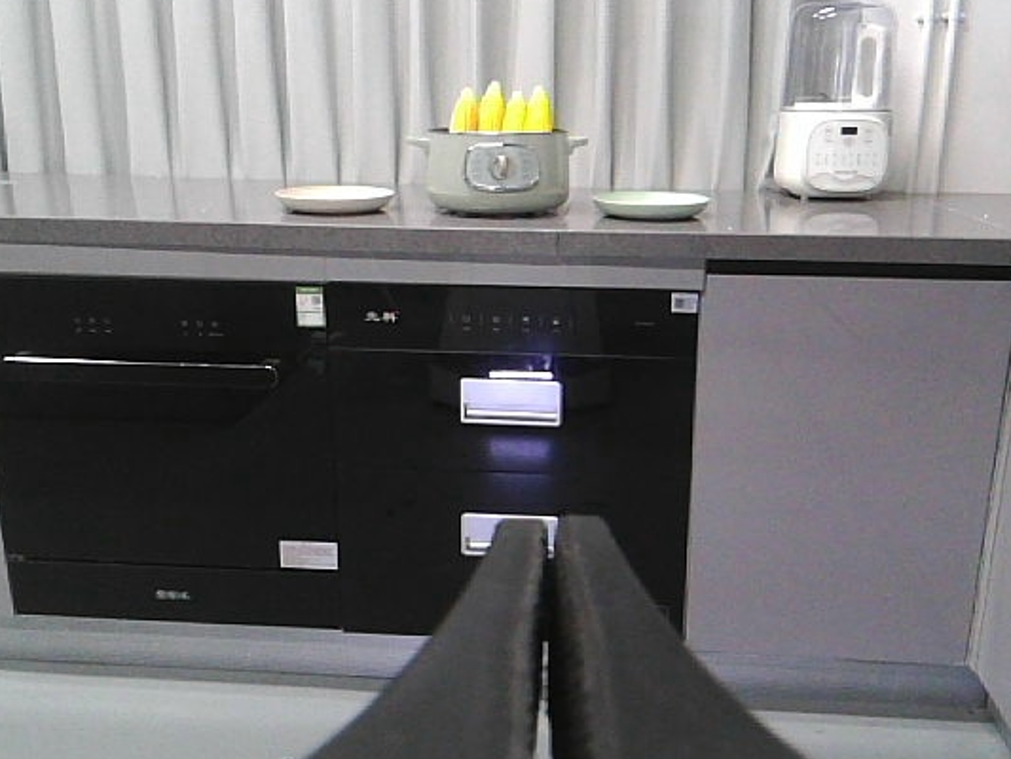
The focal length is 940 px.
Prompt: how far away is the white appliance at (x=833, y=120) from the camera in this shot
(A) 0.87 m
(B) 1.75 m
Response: (B) 1.75 m

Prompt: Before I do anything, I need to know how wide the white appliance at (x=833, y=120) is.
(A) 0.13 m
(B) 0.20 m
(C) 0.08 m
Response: (B) 0.20 m

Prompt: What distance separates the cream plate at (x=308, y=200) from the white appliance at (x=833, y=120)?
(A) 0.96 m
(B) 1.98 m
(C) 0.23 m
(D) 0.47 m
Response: (A) 0.96 m

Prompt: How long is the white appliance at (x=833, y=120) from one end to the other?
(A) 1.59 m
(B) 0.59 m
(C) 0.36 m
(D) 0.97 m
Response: (C) 0.36 m

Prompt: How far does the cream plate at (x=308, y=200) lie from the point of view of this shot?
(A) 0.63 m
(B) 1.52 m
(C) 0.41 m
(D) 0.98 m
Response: (B) 1.52 m

